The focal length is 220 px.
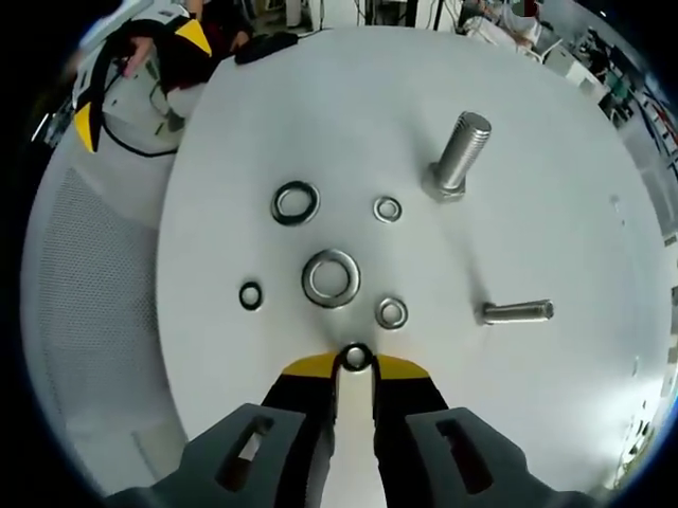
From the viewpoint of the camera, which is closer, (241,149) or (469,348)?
(469,348)

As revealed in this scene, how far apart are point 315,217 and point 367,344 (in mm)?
87

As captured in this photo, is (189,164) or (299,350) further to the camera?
(189,164)

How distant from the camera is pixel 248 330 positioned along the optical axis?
129mm

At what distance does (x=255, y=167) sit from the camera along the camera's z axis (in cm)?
16.2

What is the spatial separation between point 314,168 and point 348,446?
196 millimetres

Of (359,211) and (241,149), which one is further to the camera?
(241,149)

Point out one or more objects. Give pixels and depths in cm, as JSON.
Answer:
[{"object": "small washer", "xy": [357, 357], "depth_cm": 12.2}, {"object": "small bolt", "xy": [516, 311], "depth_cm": 9.1}]

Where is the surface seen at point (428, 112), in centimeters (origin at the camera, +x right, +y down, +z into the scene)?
(7.7, -13.9, 17.2)

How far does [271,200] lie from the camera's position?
0.499ft

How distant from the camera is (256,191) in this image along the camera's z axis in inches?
6.12

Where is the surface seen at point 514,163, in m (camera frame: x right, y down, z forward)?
(0.157, -0.089, 0.155)

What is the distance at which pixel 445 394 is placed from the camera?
0.369 ft

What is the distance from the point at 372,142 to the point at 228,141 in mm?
138

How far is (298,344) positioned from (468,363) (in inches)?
4.26

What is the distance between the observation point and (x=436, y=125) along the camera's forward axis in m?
0.167

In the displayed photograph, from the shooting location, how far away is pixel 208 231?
14.9cm

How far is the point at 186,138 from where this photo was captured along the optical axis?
185 mm
